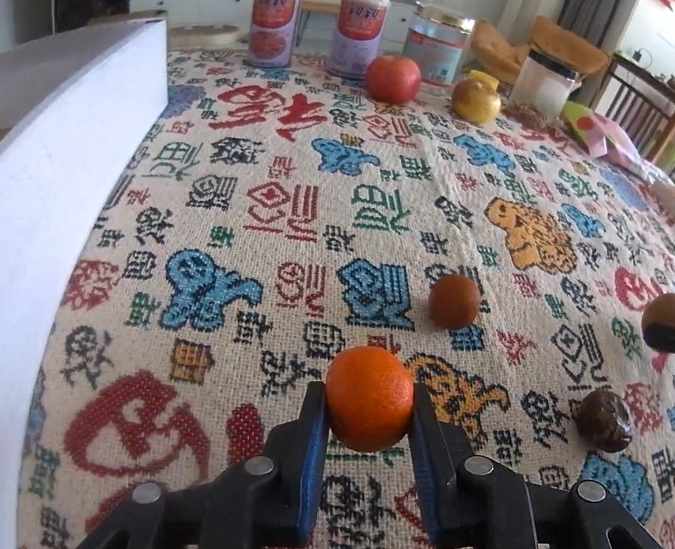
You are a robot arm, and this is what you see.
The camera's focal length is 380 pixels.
**How far is the point at (428,415) from me, looking through this camera?**
0.094 m

**how far is the point at (528,210) from the point at (552,71) in real life**
0.292 m

**distance from the point at (364,225) to the point at (277,240)?**
0.063 m

**How far off is the point at (552,71) from whoever took this picture?**
0.427 m

**Give the depth of the point at (440,41) relative to the camera.**
0.422 m

